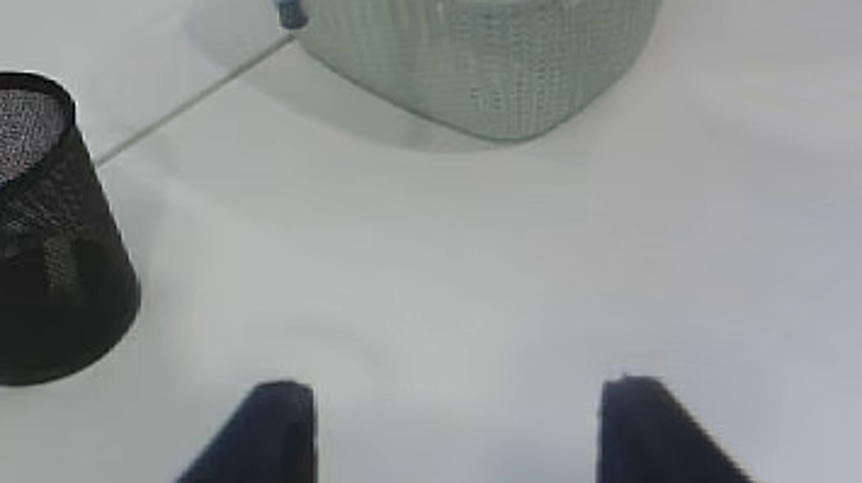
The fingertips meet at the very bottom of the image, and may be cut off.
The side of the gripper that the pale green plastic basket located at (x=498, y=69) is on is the right.
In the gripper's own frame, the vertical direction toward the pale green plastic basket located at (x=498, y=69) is down.
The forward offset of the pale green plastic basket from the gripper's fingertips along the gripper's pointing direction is 42.3 centimeters.
